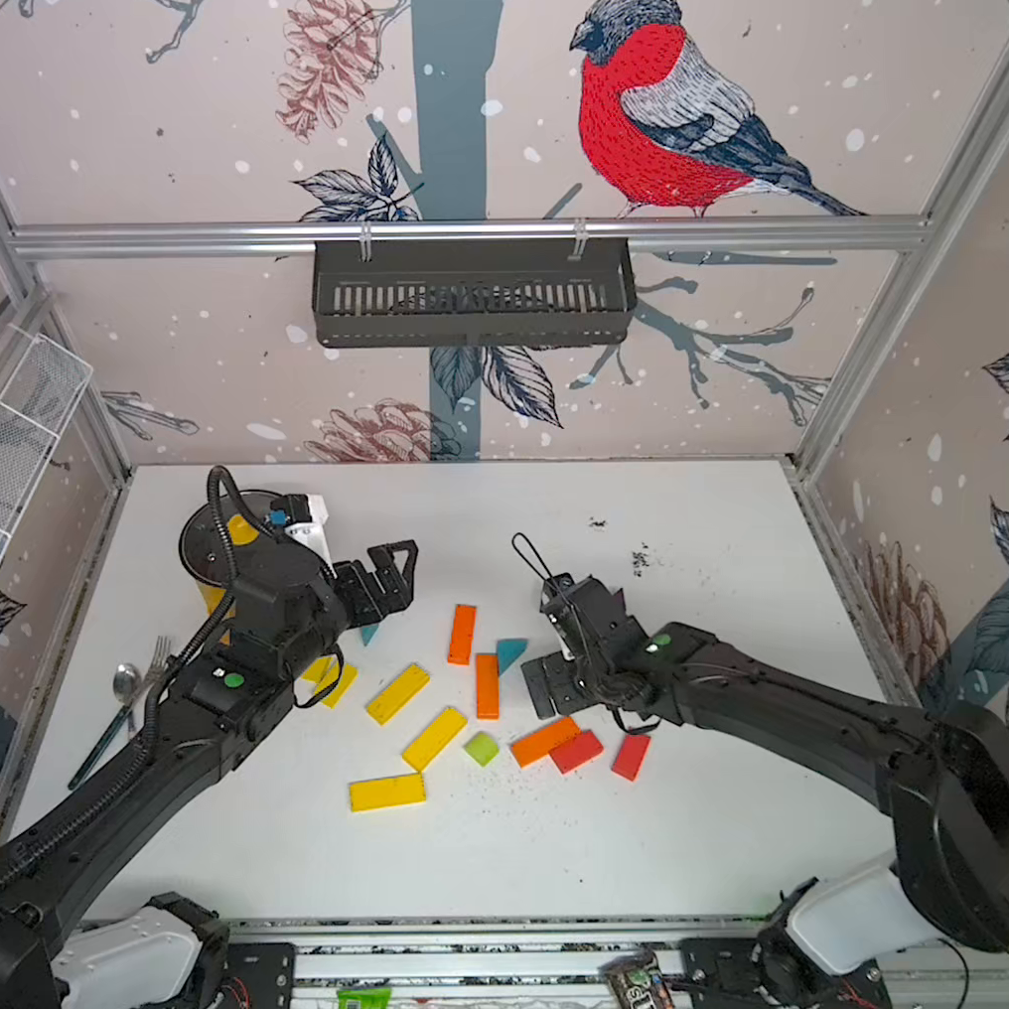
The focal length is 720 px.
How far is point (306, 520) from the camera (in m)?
0.70
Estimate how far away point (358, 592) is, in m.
0.69
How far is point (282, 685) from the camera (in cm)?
60.4
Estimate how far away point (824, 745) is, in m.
0.50
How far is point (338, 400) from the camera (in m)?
1.18
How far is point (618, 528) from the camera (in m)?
1.14
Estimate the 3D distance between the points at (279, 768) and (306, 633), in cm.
36.6
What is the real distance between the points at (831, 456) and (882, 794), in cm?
90.9
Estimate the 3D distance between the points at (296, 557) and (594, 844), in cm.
51.5
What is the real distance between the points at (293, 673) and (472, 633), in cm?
43.5
